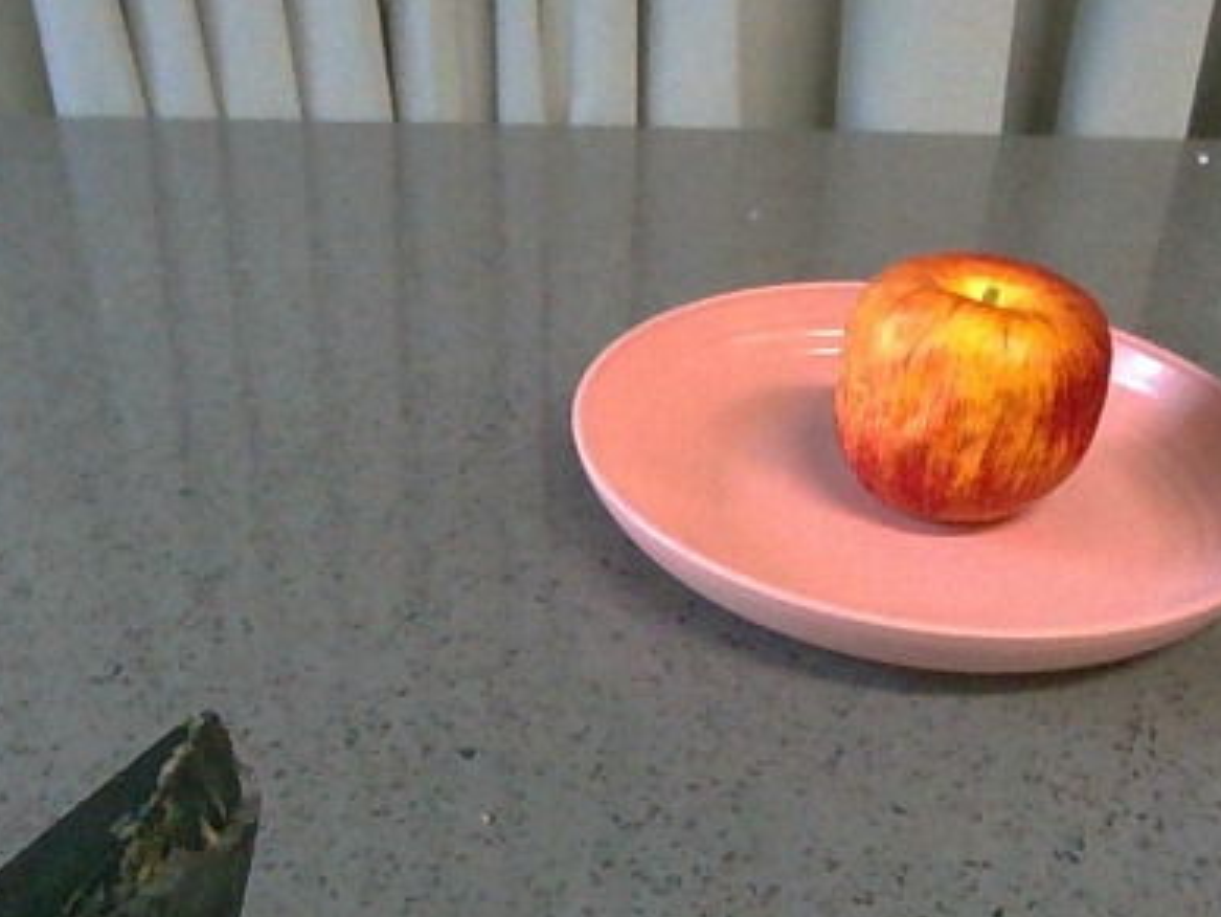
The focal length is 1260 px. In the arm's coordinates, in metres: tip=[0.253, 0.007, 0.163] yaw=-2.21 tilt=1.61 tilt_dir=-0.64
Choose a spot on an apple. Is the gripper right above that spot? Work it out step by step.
Apple: at (974, 390)
Where the gripper would land: below the image
Gap right in the image ≈ 0.075 m
Gap up in the image ≈ 0.194 m
Image right, in the arm's axes = (cos(yaw), sin(yaw)) = (cos(-2.21), sin(-2.21)) = (-0.597, -0.803)
Image up, in the arm's axes = (-sin(yaw), cos(yaw)) = (0.803, -0.597)
Move = gap right × image right + gap up × image up = 0.075 × (-0.597, -0.803) + 0.194 × (0.803, -0.597) = (0.111, -0.176) m
Goal = tip + move = (0.253, 0.007) + (0.111, -0.176) = (0.364, -0.169) m
Distance to move = √(0.111² + (-0.176)²) = 0.208 m
Lined up (within 0.02 m)? 0.208 ≥ 0.02, so no
